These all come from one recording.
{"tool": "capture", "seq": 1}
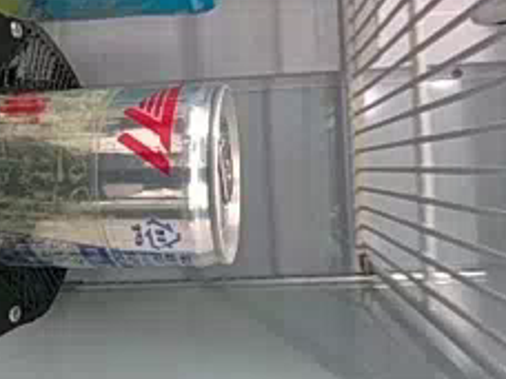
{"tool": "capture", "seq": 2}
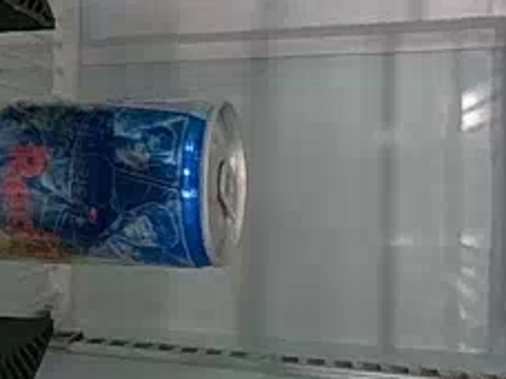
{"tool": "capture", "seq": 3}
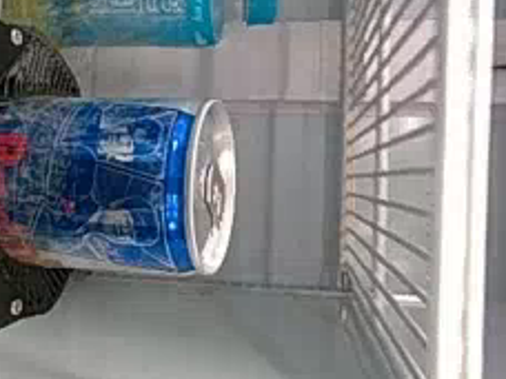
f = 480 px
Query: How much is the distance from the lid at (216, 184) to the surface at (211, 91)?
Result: 37.6 centimeters
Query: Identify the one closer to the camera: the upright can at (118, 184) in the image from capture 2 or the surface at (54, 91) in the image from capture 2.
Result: The upright can at (118, 184) in the image from capture 2
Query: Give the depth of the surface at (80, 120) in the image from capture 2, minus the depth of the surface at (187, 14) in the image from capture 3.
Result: -20.5 centimeters
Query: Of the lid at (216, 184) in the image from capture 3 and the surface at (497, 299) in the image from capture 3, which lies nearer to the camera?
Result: The lid at (216, 184) in the image from capture 3
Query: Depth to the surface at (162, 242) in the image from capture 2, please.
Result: 13.0 centimeters
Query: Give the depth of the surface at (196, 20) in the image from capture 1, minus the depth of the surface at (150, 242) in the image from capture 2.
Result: 31.6 centimeters
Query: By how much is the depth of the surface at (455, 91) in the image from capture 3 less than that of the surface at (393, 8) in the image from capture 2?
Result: 11.4 centimeters
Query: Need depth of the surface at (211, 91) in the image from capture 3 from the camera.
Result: 50.4 centimeters
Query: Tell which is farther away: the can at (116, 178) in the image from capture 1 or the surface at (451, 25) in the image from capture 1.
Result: The surface at (451, 25) in the image from capture 1
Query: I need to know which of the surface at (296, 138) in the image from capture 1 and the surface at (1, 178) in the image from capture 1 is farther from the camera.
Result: The surface at (296, 138) in the image from capture 1
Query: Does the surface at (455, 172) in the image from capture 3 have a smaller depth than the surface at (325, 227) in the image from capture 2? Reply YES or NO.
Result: YES
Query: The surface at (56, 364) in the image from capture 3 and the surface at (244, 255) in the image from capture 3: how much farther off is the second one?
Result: 24.9 centimeters
